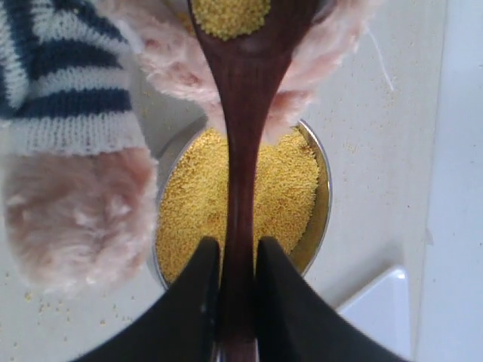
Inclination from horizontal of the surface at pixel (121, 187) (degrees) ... 44
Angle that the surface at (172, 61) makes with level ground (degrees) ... 68
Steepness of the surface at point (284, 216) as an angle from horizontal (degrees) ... 23
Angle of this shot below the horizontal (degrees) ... 52
